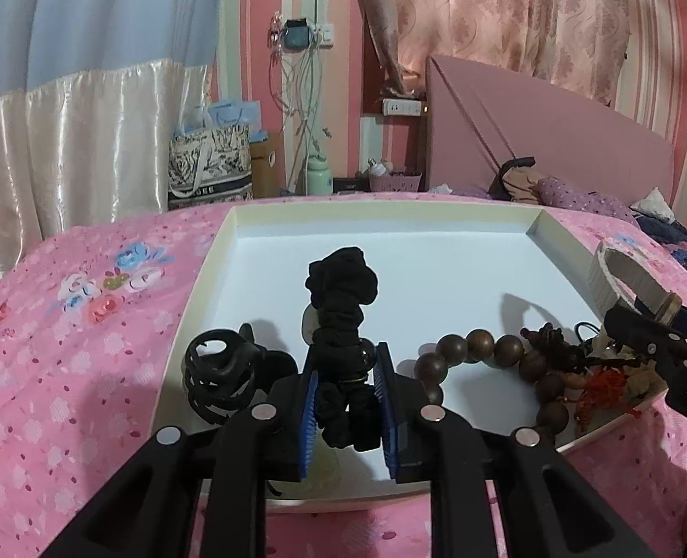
Check if the black scrunchie @ <341, 288> is closer to camera than the green bottle @ <319, 177>.
a: No
b: Yes

b

Check if the shallow white tray @ <377, 212> is closer to camera than the patterned bag @ <210, 167>.
a: No
b: Yes

b

Check if the spot at <498, 319> is closer to camera than the spot at <154, 229>.
a: No
b: Yes

b

Check if the spot at <341, 417> is closer to camera than the spot at <485, 425>.
a: No
b: Yes

b

Check if the spot at <310, 167> is closer to camera than the spot at <246, 278>.
a: Yes
b: No

b

How far away from the viewer does the spot at <516, 167> sit?
a: 41.1 inches
b: 59.6 inches
c: 86.2 inches

a

Estimate the distance that separates the spot at <341, 417> and the patterned bag @ <210, 167>.
a: 6.6 inches
b: 14.0 inches
c: 29.4 inches

c

Give an estimate of the distance between the black scrunchie @ <341, 288> and the green bottle @ <319, 177>.
a: 42.2 inches
b: 81.1 inches

a

